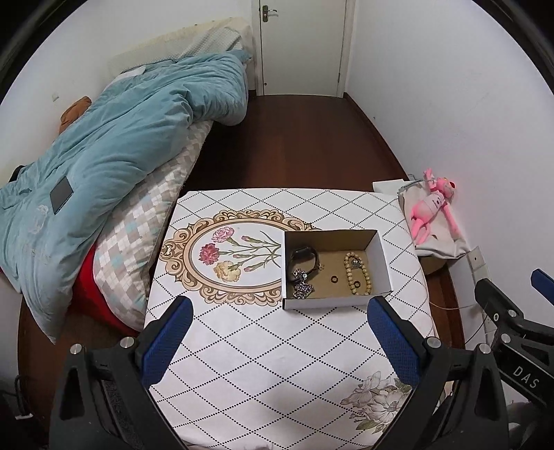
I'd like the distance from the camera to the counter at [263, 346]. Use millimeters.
317 millimeters
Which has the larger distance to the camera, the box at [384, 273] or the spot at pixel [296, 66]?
the spot at pixel [296, 66]
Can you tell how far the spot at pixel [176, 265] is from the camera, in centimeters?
39.7 centimeters
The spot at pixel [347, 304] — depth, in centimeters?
33.6 centimeters
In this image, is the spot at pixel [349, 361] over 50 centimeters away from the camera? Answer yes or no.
no
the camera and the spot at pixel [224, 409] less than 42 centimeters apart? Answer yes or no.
yes
